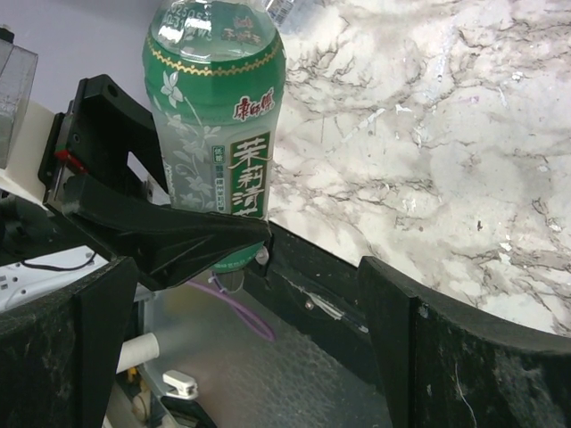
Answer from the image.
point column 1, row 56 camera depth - 0.15 meters
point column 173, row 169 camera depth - 0.21 meters
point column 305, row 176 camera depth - 0.48 meters
